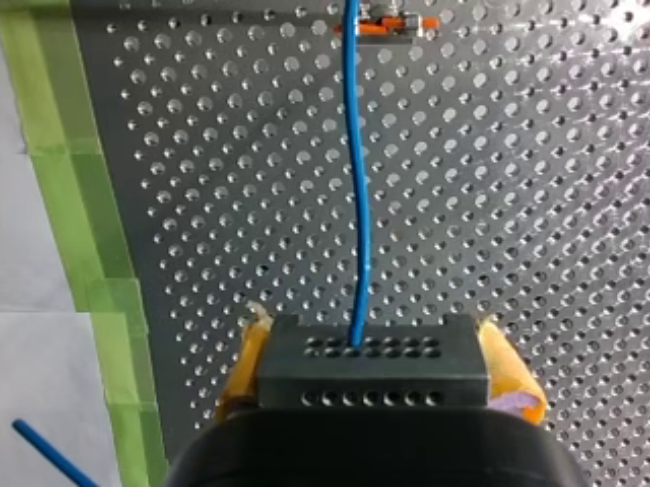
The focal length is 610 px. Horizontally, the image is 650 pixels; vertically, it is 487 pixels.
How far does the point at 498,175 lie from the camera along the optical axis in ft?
1.348

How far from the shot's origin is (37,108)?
0.420 meters

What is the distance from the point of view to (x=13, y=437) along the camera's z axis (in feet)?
1.725

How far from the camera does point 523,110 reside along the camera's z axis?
1.297 feet

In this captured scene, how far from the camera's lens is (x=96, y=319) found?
472 mm

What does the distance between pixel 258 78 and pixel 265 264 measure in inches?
5.12

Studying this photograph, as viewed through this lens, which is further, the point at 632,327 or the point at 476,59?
the point at 632,327

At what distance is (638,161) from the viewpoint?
405 mm

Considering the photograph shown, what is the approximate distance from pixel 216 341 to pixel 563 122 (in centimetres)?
29.5

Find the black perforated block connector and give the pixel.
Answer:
(372, 378)

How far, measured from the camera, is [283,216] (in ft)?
1.435

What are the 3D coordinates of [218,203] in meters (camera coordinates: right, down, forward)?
(-0.074, -0.028, 0.433)

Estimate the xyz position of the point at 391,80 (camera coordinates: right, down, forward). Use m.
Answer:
(0.043, -0.105, 0.395)

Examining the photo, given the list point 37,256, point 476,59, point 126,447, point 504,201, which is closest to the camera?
point 476,59

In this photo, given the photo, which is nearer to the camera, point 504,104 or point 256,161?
point 504,104

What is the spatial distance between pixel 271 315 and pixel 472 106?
0.207 metres

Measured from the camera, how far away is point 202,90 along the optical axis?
407 millimetres
